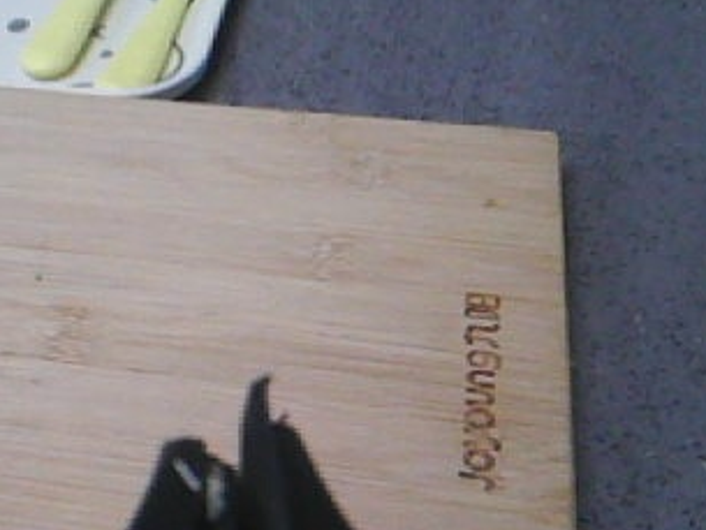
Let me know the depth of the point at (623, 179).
It's about 416 mm away.
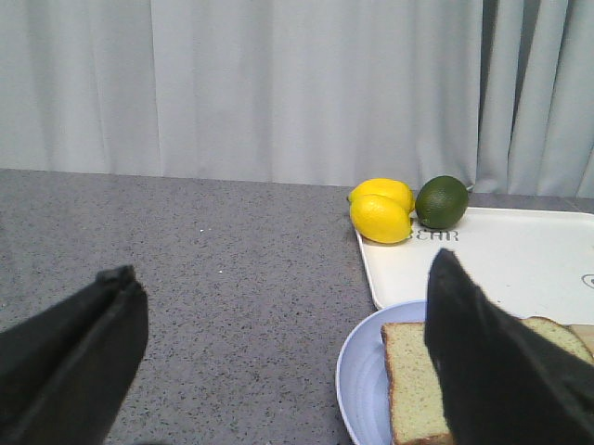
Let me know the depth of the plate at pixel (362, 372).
It's about 376 mm away.
